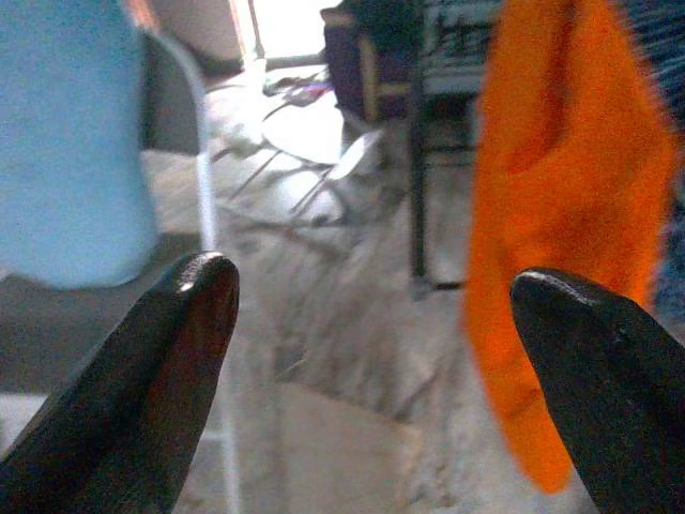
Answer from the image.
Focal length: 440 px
range to point (319, 386):
39 inches.
far object point (216, 317) vs point (149, 94):
Point (149, 94).
straight-line distance point (201, 114) to point (216, 317):
25 inches.
point (319, 386) to point (389, 374) straight line:
6 inches.
range to point (201, 114):
25 inches.
lens-to-point (200, 174) distance:
26 inches.
